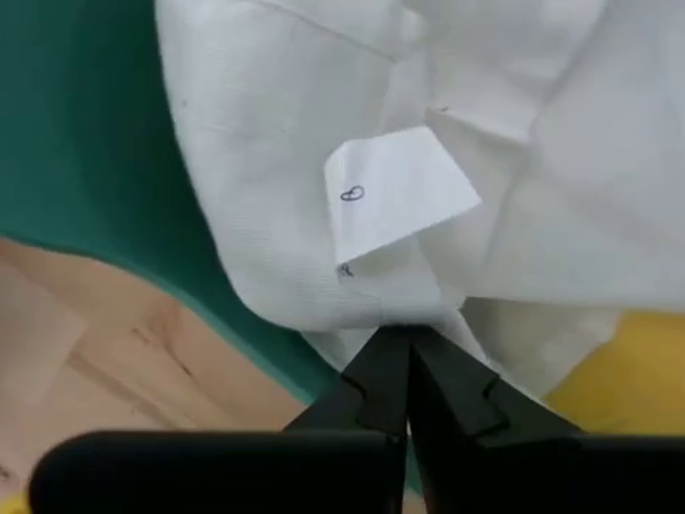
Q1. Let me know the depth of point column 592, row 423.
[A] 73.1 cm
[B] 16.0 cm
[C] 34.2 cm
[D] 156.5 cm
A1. B

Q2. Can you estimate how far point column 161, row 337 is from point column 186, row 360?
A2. 1.5 cm

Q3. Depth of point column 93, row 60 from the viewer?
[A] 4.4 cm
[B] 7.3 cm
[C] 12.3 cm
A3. C

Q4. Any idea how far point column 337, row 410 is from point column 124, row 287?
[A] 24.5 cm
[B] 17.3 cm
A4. B

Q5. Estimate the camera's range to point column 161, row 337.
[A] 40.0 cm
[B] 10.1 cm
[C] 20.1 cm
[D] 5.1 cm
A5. C

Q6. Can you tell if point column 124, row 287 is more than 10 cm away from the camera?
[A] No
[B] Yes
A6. B

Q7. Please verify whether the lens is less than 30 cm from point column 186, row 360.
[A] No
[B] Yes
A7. B

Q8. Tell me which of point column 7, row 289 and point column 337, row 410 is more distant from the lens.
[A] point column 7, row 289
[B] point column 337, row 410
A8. A

